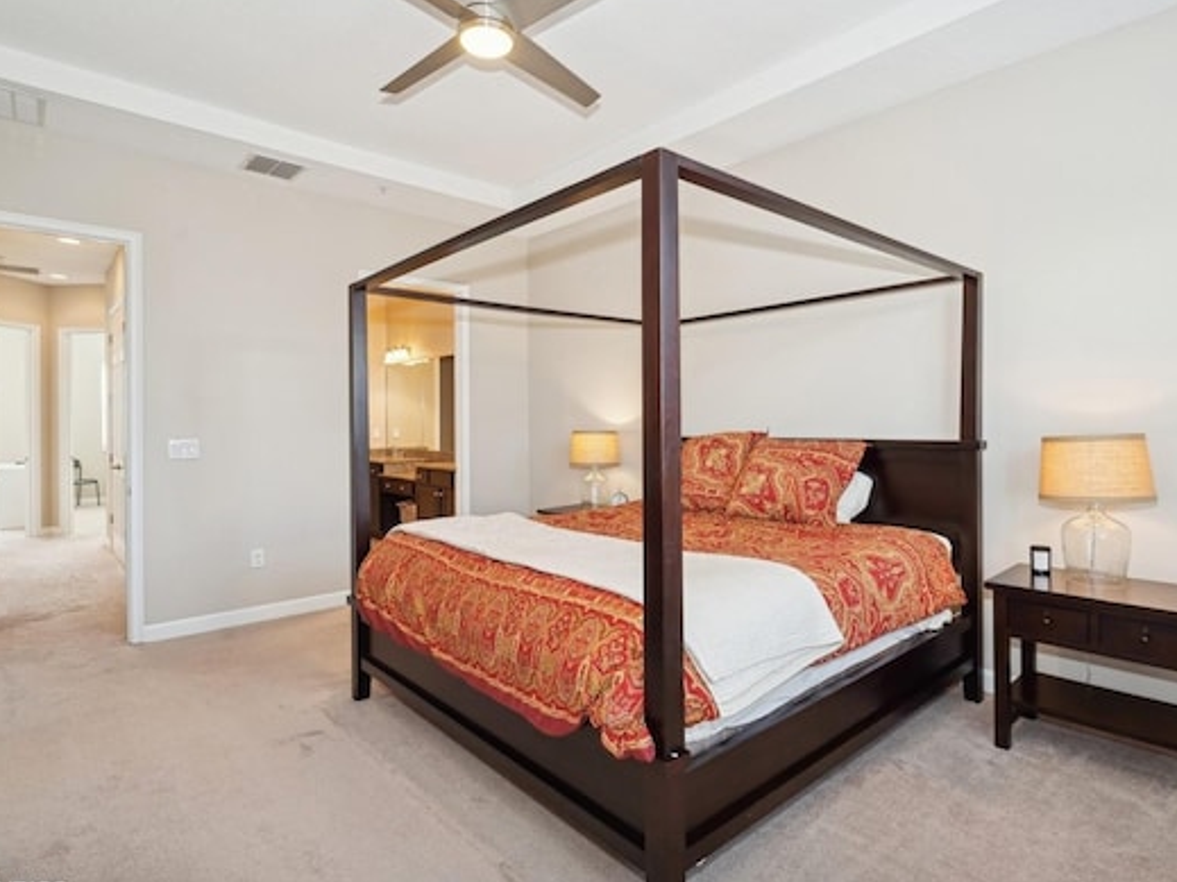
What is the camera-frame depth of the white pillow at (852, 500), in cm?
329.1
